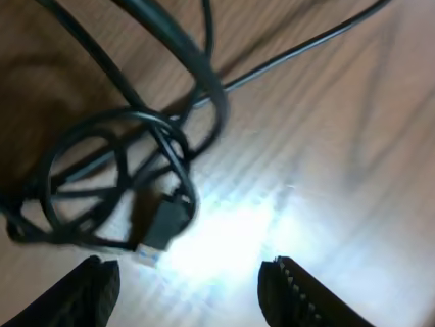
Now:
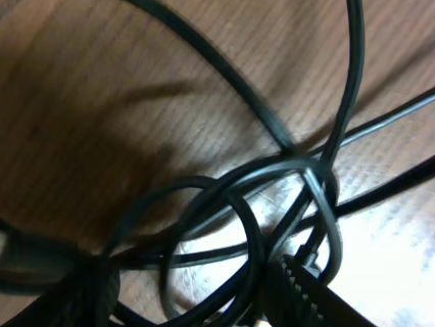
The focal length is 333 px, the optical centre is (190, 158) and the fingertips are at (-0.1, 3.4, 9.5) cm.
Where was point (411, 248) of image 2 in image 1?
[267, 190]
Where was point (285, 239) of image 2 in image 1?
[154, 177]
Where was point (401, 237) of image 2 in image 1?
[260, 181]
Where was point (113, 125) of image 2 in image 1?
[16, 81]
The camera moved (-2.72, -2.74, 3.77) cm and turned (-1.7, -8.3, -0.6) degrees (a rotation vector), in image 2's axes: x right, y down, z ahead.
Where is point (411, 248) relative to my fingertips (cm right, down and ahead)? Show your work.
Same point in image 1: (267, 190)
Lens distortion: small
Corrected for the turn = (267, 190) rotated by (1.7, 8.3, 0.6) degrees = (319, 182)
Disparity in x = 319 - 411 = -92 px
Pixels from centre = 319 - 190 = 129 px
Depth = (focal length * move right - pixels from centre * move ahead) / disparity = (333 * (-2.72) - 129 * 3.77) / (-92) = (-905.76 - 486.33) / (-92) = -1392.09 / (-92) = 15.1 cm
Right of the camera = (x - centre x) * depth / focal length = (411 - 190) * 15.1 / 333 = 10.0 cm
Down from the camera = (y - centre y) * depth / focal length = (248 - 158) * 15.1 / 333 = 4.1 cm
Offset = (right, down, depth) - fingertips = (10.0, 4.1, 15.1) - (-0.1, 3.4, 9.5) = (10.1, 0.7, 5.6) cm
Would the fingertips close on that exact spot? no
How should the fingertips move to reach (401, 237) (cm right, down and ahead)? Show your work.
Same point in image 1: (260, 181)
Lens distortion: small
Corrected for the turn = (260, 181) rotated by (1.7, 8.3, 0.6) degrees = (312, 173)
Disparity in x = 312 - 401 = -89 px
Pixels from centre = 312 - 190 = 122 px
Depth = (focal length * move right - pixels from centre * move ahead) / disparity = (333 * (-2.72) - 122 * 3.77) / (-89) = (-905.76 - 459.94) / (-89) = -1365.7 / (-89) = 15.3 cm
Right of the camera = (x - centre x) * depth / focal length = (401 - 190) * 15.3 / 333 = 9.7 cm
Down from the camera = (y - centre y) * depth / focal length = (237 - 158) * 15.3 / 333 = 3.6 cm
Offset = (right, down, depth) - fingertips = (9.7, 3.6, 15.3) - (-0.1, 3.4, 9.5) = (9.8, 0.2, 5.8) cm
Would the fingertips close on that exact spot? no
